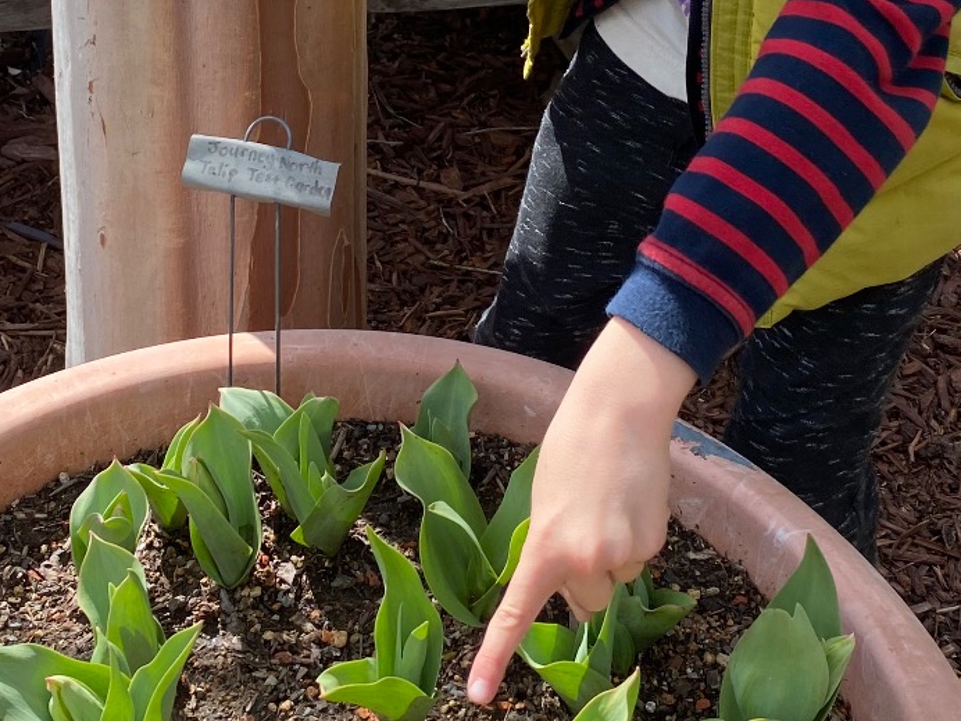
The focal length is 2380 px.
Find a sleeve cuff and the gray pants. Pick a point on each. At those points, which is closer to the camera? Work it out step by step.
Sleeve cuff: at (675, 318), depth ≈ 119.9 cm
Gray pants: at (595, 257), depth ≈ 176.3 cm
Compare the depths: 119.9 < 176.3
Closer: sleeve cuff
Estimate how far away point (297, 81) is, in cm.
160.0
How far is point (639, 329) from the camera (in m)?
1.200
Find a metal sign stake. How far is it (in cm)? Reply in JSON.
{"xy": [261, 185], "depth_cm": 139.4}
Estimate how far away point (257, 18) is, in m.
1.562
